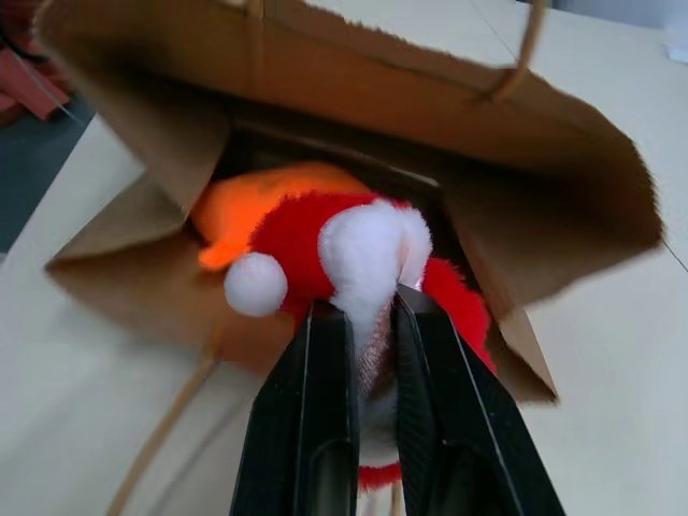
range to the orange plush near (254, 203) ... 19.1 cm
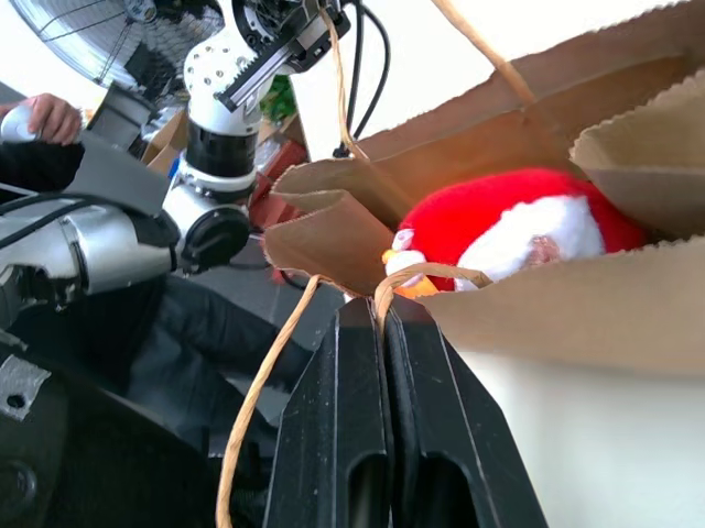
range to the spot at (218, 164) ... 32.8 cm
